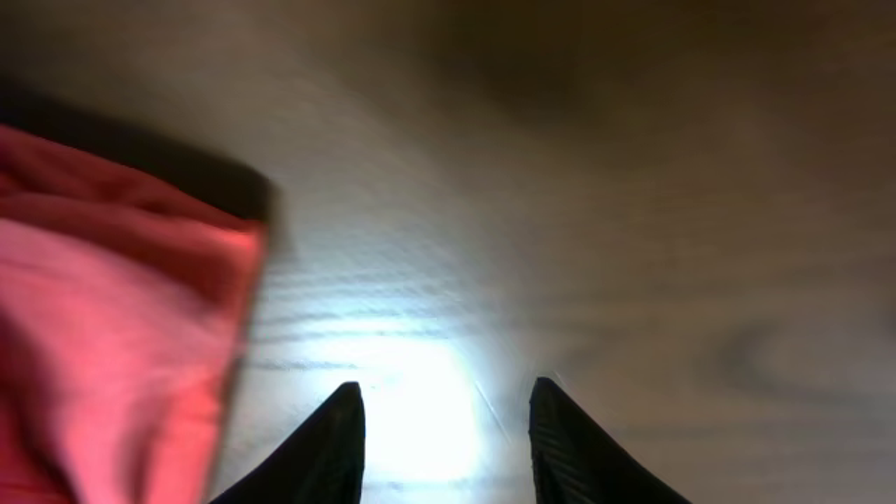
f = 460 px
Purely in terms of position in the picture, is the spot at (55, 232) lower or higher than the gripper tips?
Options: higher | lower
higher
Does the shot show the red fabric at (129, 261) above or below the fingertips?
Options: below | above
above
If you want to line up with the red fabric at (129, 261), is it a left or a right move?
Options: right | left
left
